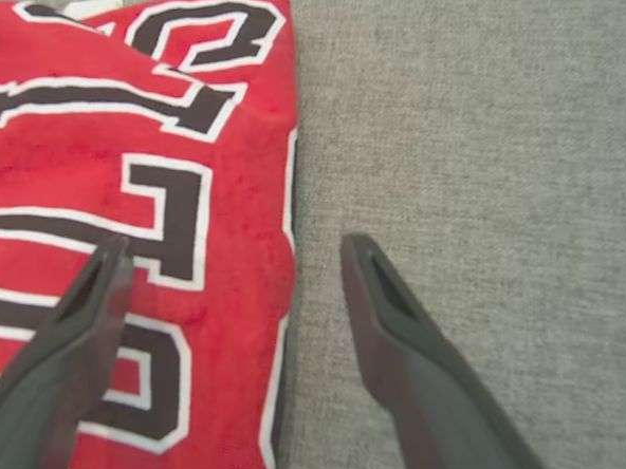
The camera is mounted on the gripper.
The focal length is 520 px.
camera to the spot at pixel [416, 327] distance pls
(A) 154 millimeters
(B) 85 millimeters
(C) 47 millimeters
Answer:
(B)
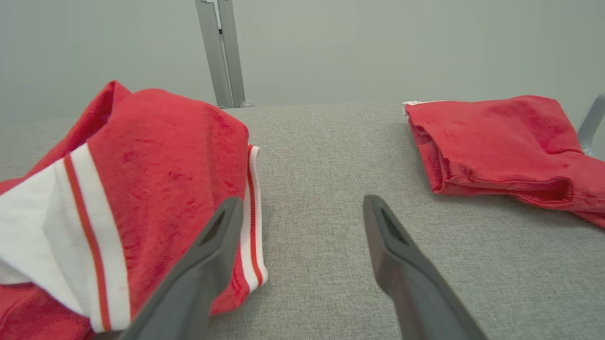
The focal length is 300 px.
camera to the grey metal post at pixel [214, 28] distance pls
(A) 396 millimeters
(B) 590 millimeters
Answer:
(B)
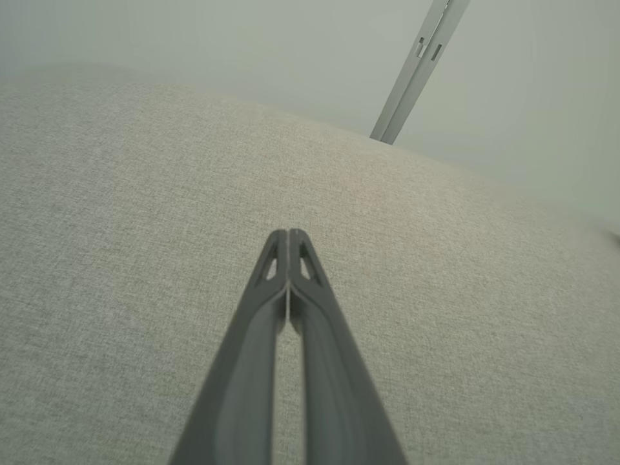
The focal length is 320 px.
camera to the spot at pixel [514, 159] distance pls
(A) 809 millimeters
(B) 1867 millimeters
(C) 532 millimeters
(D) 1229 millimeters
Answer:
(A)
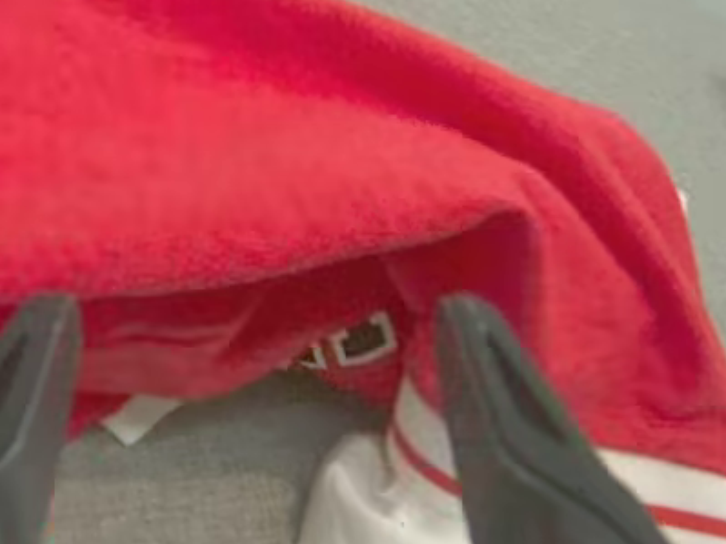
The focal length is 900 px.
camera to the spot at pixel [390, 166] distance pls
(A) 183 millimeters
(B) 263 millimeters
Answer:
(A)
